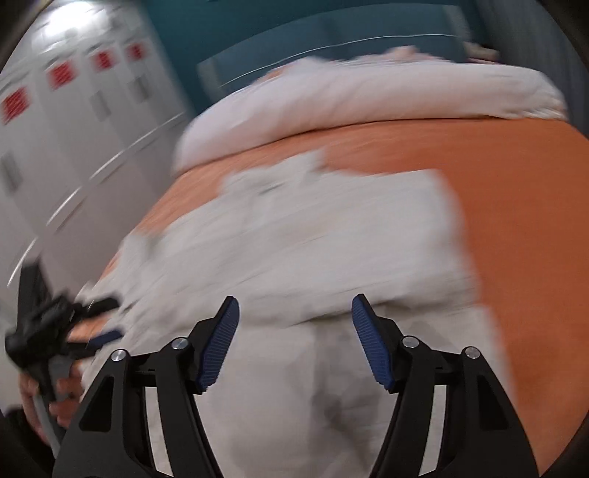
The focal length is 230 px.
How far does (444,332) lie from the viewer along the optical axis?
0.426 feet

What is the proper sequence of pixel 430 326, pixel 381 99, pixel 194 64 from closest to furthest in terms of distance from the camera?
pixel 430 326, pixel 381 99, pixel 194 64

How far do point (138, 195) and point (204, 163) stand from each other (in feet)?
2.436

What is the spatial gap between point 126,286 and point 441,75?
36.91 inches

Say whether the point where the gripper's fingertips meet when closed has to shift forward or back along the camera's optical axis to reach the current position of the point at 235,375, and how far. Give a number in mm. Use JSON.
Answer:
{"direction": "forward", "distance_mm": 27}

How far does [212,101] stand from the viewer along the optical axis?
4.995ft

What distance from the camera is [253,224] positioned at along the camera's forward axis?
338 millimetres

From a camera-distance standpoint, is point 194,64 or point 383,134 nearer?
point 383,134

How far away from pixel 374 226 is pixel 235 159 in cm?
66.0

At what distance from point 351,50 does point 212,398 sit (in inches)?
64.11

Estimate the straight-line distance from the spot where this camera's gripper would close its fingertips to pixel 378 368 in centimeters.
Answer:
6.5

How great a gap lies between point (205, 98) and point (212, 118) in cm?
113.5

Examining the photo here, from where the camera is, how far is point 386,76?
47.4 centimetres

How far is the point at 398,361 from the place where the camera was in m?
0.067

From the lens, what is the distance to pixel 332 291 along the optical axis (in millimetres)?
198

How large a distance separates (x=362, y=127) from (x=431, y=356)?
67.1 centimetres

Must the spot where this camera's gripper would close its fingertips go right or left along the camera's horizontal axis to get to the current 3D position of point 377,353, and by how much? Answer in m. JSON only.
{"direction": "right", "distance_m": 0.032}

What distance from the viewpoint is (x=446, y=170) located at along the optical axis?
0.324m

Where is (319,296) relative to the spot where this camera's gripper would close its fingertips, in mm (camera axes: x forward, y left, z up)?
(69, -21, -14)

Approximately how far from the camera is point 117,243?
1.045 metres

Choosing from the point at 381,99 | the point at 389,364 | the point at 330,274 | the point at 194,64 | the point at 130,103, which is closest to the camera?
the point at 389,364

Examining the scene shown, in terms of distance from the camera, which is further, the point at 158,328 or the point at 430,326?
the point at 158,328

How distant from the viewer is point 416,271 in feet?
0.572

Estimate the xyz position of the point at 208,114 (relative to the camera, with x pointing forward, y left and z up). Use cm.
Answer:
(76.1, 34.1, 50.1)

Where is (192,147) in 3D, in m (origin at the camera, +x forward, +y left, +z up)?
(0.813, 0.420, 0.382)

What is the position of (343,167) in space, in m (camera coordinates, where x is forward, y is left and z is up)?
(0.442, -0.101, 0.149)

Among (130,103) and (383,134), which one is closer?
(383,134)
